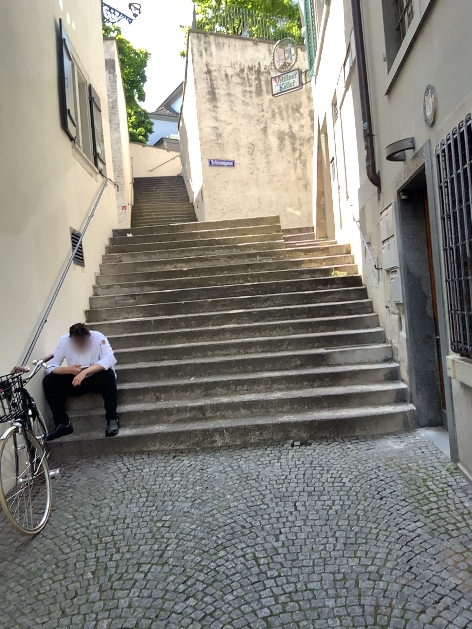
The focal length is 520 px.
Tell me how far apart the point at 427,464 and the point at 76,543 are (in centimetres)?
246

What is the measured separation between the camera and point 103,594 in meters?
2.63

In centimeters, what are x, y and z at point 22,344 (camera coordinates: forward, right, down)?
(467, -191, 28)

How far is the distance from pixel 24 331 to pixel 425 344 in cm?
360

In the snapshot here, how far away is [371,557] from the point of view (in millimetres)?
2725

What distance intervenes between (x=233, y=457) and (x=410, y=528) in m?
1.74

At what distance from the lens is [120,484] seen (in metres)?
3.97

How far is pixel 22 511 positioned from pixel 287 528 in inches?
70.7

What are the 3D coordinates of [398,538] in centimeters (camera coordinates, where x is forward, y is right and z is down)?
(288, 88, 124)

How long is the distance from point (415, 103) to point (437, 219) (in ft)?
3.49

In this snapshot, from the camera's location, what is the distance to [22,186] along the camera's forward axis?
4.77 meters

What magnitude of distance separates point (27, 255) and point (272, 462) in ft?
9.38

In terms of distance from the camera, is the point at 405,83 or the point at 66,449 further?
the point at 66,449

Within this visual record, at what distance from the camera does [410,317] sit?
4832mm

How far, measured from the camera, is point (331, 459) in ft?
13.5

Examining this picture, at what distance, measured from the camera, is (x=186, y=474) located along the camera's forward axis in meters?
4.08

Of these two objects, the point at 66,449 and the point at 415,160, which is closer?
the point at 415,160

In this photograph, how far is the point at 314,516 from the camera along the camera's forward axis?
10.6ft

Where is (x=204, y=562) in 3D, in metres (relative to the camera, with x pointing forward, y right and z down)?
(2.83, -0.18, 1.35)

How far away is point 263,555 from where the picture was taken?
9.37ft
